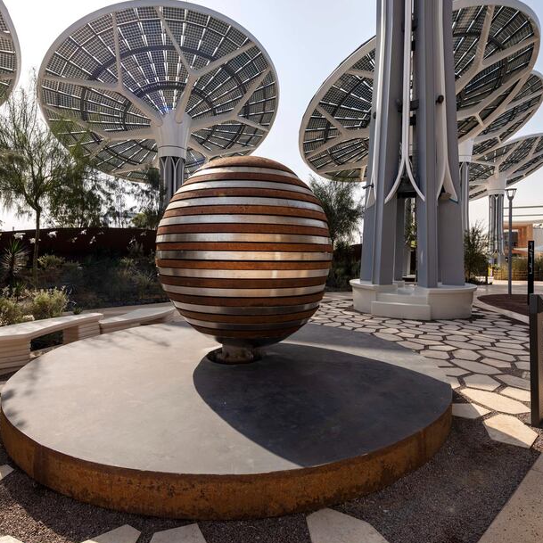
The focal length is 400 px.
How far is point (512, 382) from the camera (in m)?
4.613
